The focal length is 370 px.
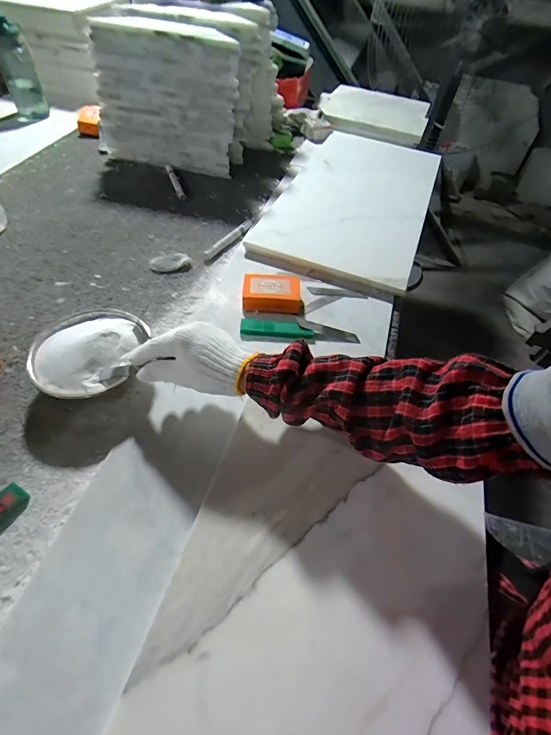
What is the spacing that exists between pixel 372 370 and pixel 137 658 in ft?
1.092

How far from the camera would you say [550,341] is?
1551 mm

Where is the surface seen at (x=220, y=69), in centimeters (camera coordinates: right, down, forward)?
(-11.0, -59.2, 72.7)

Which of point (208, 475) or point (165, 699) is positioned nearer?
point (165, 699)

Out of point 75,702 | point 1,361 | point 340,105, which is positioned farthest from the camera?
point 340,105

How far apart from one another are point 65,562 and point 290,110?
47.41 inches

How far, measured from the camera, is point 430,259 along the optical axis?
2.041m

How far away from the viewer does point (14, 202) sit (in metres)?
0.760

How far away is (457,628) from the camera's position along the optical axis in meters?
0.343

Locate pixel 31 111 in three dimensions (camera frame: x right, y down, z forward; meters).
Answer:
(-0.659, -0.691, 0.988)

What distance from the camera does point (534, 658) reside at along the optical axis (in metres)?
0.243

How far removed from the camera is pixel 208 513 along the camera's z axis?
38.3 cm

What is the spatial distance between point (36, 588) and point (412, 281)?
1.962 m

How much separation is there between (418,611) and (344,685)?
9.4 cm

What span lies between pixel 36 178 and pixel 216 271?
52.1 cm

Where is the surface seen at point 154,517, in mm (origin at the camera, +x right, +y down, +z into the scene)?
(-129, 161, 392)

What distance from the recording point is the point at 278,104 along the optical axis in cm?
104.2

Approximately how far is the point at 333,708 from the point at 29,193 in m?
0.999

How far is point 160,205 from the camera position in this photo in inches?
31.04

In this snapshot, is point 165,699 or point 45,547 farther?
point 45,547

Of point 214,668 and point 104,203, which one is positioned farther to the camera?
point 104,203

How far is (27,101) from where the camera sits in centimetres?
97.5

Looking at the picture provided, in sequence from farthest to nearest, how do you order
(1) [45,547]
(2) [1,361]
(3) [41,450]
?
(2) [1,361], (3) [41,450], (1) [45,547]
